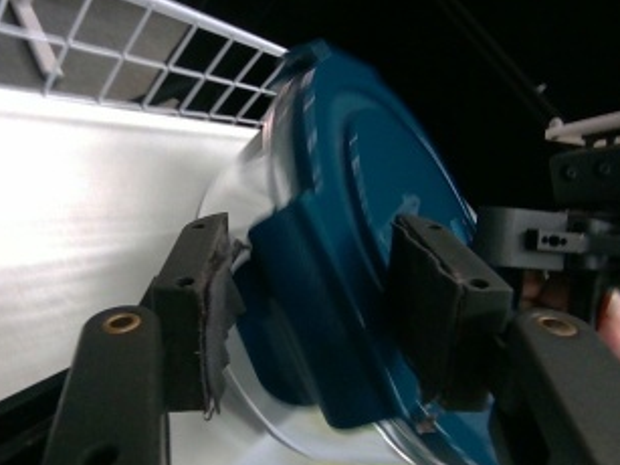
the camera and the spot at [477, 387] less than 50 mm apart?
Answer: No.
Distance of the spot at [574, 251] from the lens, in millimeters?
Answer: 222 mm or so.
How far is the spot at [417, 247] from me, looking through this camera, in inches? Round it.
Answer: Estimated at 4 in.
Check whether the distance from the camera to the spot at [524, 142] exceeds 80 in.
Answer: No.
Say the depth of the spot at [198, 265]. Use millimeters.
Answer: The camera is 79 mm from the spot at [198, 265].
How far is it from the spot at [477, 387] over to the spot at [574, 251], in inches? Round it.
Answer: Somewhere around 7 in.
